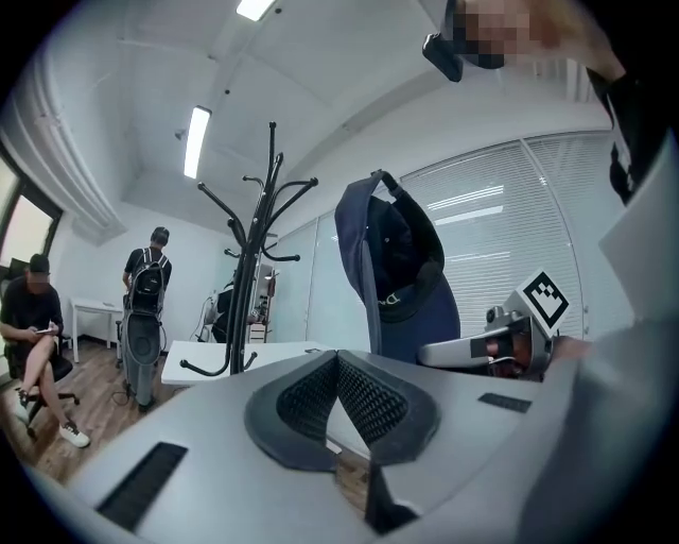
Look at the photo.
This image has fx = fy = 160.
Locate any cap and estimate the distance from the camera (centimetres).
Answer:
[399, 266], 22.3 cm
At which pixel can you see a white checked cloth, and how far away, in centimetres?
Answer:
not visible
